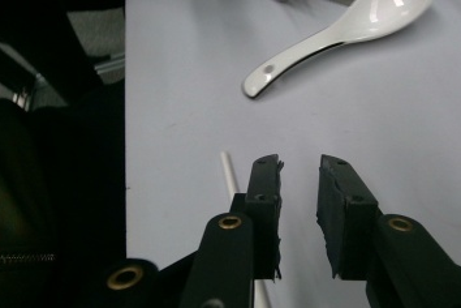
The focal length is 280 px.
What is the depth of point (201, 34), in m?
0.21
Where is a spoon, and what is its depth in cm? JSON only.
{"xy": [373, 18], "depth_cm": 18.6}
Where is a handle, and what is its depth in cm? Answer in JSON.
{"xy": [322, 42], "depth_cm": 17.8}
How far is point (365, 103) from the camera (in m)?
0.17
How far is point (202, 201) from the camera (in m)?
0.15
